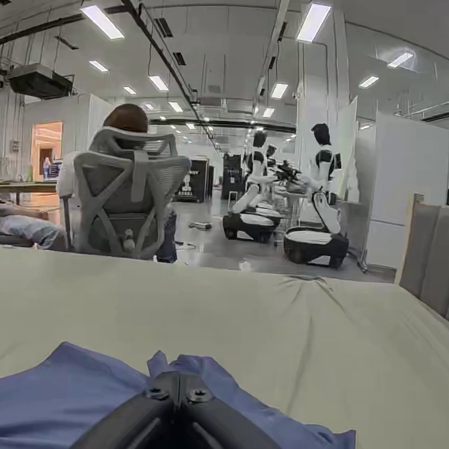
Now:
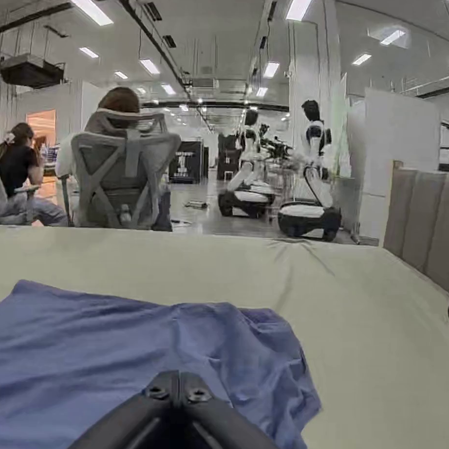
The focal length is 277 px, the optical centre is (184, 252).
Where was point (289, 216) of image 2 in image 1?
[296, 242]
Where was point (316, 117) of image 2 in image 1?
[326, 141]
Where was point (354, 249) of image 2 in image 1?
[371, 287]
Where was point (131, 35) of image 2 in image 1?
[141, 50]
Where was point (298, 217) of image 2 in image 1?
[305, 243]
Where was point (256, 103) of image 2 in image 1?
[262, 123]
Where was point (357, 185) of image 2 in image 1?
[365, 211]
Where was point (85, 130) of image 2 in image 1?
[90, 149]
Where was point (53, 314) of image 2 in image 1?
[46, 370]
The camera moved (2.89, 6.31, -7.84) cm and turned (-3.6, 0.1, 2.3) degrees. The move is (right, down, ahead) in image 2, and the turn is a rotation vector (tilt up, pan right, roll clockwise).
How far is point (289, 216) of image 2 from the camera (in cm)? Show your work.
Same point in image 1: (296, 242)
Lens distortion: too large to triangulate
Depth by eye ≈ 288.3 cm
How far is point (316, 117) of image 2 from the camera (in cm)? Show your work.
Same point in image 1: (326, 141)
Lens distortion: too large to triangulate
Depth by eye ≈ 261.9 cm
